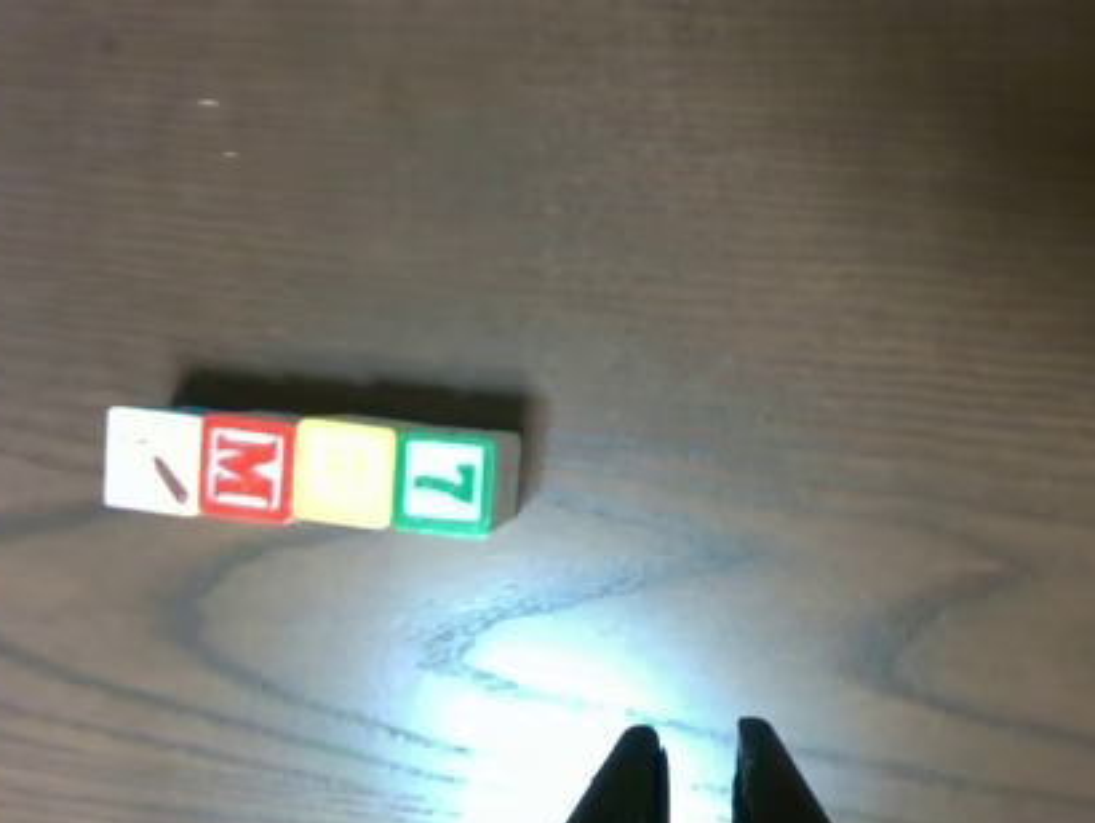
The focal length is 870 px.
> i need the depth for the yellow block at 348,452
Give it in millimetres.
about 256 millimetres
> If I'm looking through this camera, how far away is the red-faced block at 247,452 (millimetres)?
about 259 millimetres
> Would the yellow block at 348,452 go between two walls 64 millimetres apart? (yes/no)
yes
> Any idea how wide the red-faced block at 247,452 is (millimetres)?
about 28 millimetres
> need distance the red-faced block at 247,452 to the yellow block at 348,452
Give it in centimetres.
about 3.2 centimetres
